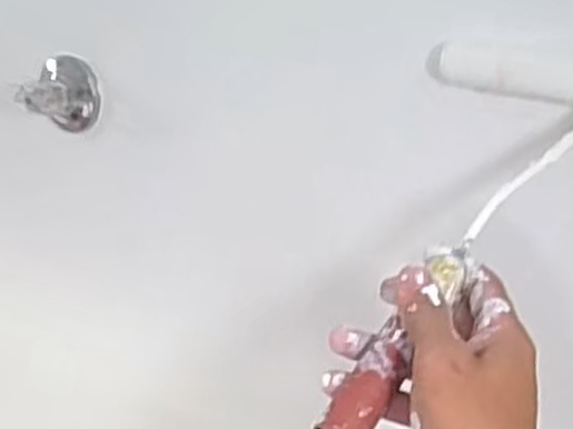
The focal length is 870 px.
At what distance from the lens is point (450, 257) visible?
473mm

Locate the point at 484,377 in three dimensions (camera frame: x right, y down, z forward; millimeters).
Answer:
(89, 73, 388)

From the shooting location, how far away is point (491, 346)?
40.7cm

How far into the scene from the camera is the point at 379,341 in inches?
17.30

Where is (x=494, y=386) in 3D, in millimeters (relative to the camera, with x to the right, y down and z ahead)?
(93, 77, 386)

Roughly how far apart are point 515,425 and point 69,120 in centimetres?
57.7

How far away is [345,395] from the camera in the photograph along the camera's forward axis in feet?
1.39

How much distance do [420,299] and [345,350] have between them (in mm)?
47

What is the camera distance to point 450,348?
398 millimetres

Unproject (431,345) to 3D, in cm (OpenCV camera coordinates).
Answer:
(6.8, 6.1, 40.4)

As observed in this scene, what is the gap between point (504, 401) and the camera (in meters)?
0.38

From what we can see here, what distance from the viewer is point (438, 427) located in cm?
38.3

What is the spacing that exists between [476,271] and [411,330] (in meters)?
0.06

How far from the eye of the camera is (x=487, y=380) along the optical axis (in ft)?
1.27

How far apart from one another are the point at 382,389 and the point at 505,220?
0.45 m

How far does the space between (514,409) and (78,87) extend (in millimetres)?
553

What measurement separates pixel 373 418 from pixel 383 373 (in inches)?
0.88

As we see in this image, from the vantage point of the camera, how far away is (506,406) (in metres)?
0.38
